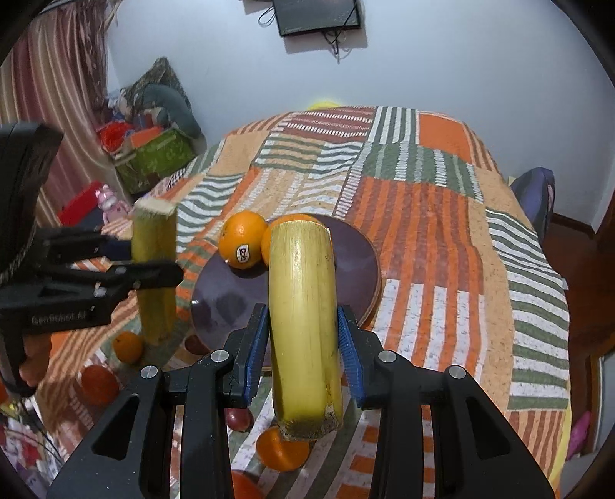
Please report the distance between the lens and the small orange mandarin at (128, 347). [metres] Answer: Approximately 0.189 m.
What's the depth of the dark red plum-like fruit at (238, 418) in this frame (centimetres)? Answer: The camera is 13.8 cm from the dark red plum-like fruit at (238, 418).
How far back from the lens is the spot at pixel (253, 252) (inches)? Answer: The spot at pixel (253, 252) sits about 9.3 in away.
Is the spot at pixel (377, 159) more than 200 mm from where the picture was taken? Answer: yes
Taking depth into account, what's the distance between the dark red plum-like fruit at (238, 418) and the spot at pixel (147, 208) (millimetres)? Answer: ~160 mm
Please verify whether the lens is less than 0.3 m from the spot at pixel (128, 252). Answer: yes
